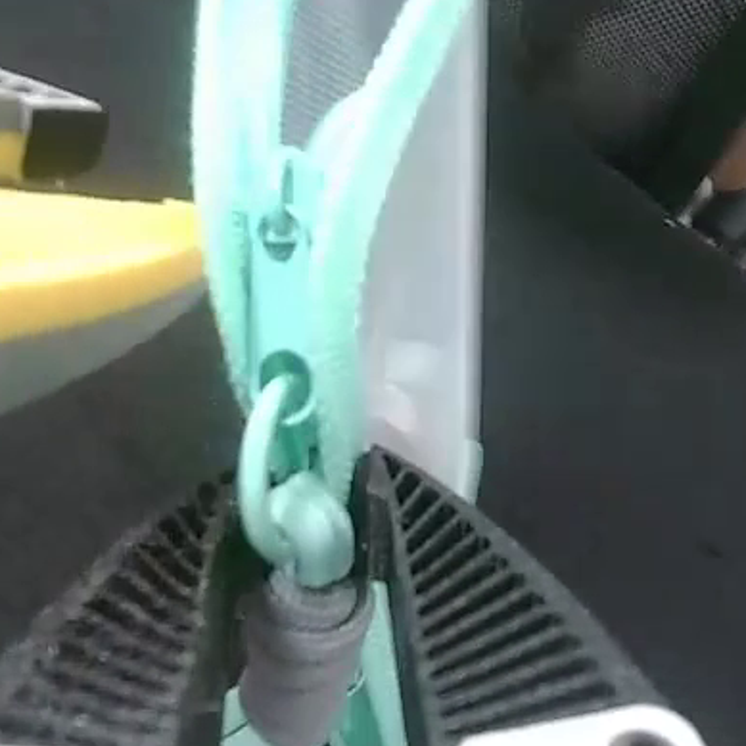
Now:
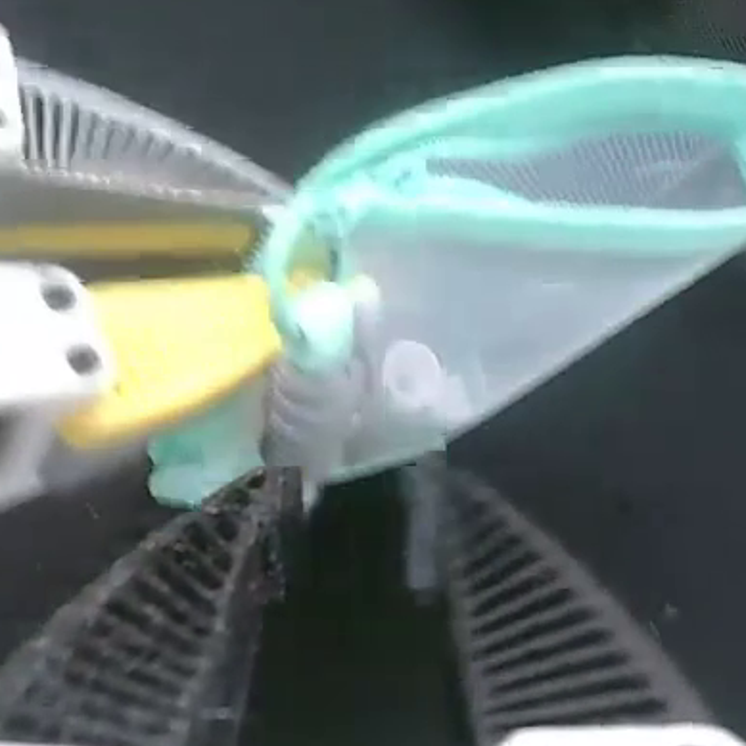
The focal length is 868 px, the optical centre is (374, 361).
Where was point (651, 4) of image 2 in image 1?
[550, 49]
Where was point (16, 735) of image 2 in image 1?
on the gripper
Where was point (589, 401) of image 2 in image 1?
[622, 439]
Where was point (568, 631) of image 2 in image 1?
on the gripper
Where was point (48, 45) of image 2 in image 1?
out of view
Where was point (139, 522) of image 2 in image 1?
out of view
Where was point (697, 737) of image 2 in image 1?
on the gripper
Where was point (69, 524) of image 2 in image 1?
out of view
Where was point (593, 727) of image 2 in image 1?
on the gripper
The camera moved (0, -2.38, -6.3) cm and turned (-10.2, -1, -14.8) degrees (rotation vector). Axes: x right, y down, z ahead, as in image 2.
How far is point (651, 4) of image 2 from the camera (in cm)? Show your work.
Same point in image 1: (550, 49)
Lens distortion: small
Without the rotation = (550, 49) rotated by (10.2, 1, 14.8) degrees = (682, -75)
Parallax in y = -75 - 4 = -79 px
Pixels from centre = -75 - 361 = -436 px
Depth = (focal length * move down - pixels from centre * move ahead) / parallax = (868 * (-2.38) - (-436) * (-6.3)) / (-79) = (-2065.84 - 2746.8) / (-79) = -4812.64 / (-79) = 60.9 cm
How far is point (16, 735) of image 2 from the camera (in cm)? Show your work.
Same point in image 1: it moves with the camera, so can't triangulate
Depth ≈ 7.8 cm
